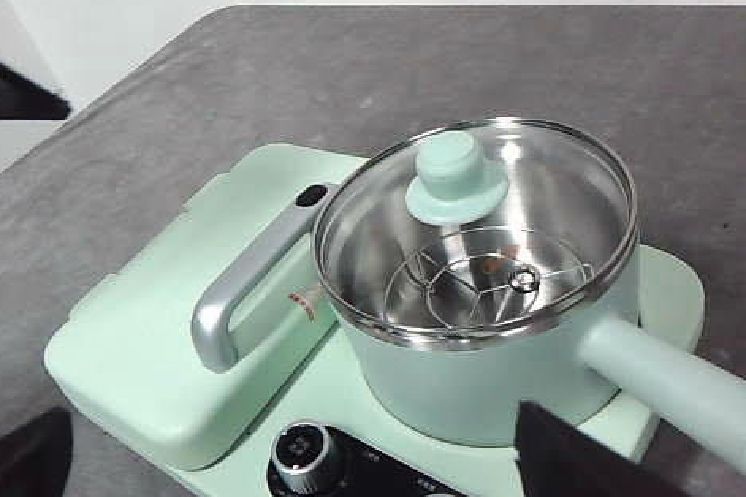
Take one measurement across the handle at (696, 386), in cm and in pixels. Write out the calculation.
True size ≈ 2.7 cm
Edges: (672, 422), (711, 365)
Size in the image = sqrt((711 - 672)^2 + (422 - 365)^2) = 69 px
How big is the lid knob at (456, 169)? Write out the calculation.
True size ≈ 4.2 cm
Edges: (456, 132), (456, 223)
Size in the image = 223 - 132 = 91 px
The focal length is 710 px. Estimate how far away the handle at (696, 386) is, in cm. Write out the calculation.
Distance from the camera = focal length * true size / size in the image = 710 * 2.7 / 69 = 27.8 cm
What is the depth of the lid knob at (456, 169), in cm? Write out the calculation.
Distance from the camera = focal length * true size / size in the image = 710 * 4.2 / 91 = 32.8 cm
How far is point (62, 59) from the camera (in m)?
1.572
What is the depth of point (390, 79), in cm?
77.8
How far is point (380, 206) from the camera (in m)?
0.393
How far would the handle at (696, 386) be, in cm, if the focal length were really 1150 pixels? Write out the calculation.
Distance from the camera = focal length * true size / size in the image = 1150 * 2.7 / 69 = 45.0 cm
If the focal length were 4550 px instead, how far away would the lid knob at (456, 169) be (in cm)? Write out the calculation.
Distance from the camera = focal length * true size / size in the image = 4550 * 4.2 / 91 = 210.0 cm
